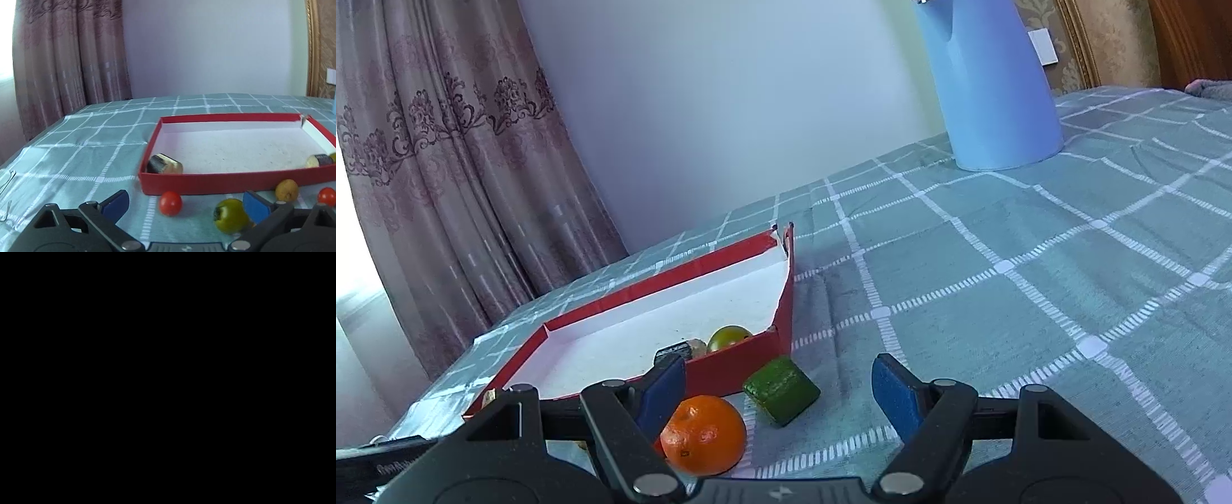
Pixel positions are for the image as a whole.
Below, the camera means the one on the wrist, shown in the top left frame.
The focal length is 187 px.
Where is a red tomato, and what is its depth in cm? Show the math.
Position in the image: (170, 203)
Edges: (159, 200), (182, 207)
Span in pixels = √((182 - 159)² + (207 - 200)²) = 24 px
Real span ≈ 2.5 cm
Depth = focal length × real span / span in pixels = 187 × 2.5 / 24 = 19.5 cm
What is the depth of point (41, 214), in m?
0.070
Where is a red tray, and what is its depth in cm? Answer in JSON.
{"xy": [241, 182], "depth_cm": 20.2}
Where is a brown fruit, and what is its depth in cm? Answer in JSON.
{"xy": [286, 190], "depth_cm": 18.2}
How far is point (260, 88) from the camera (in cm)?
107.4
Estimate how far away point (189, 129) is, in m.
0.369
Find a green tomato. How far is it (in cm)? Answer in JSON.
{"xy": [229, 215], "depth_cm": 15.6}
